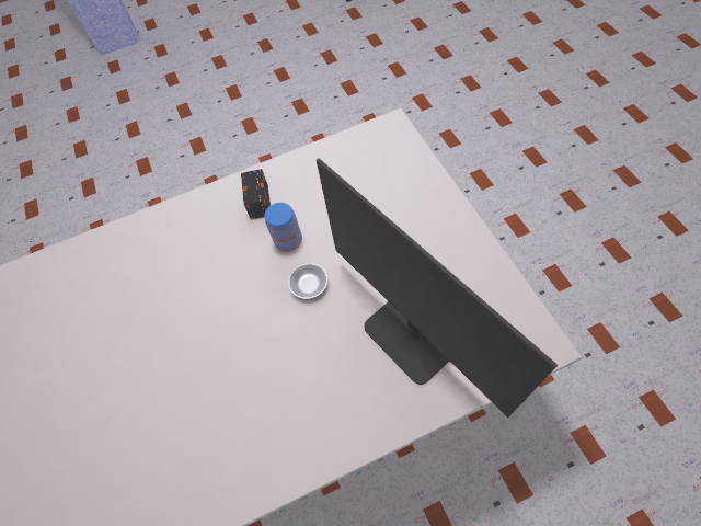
Depth order question: does the surface at x=406, y=288 come after the box seen at x=255, y=193 going away from the camera? No.
What is the distance between the camera and the bowl seen at x=308, y=281? No need to be exact. Don't use digits. Four feet.
depth check: the monitor seen at x=428, y=306 beyond the jar seen at x=283, y=227? No.
Is the surface at x=392, y=356 located more distant from the camera compared to the surface at x=589, y=213? No.
From this vantage point, how far off is the surface at x=423, y=253? No need to be exact. Don't use digits. Three feet.
Need to know the nearer one: the surface at x=552, y=382 or the surface at x=328, y=193. The surface at x=328, y=193.
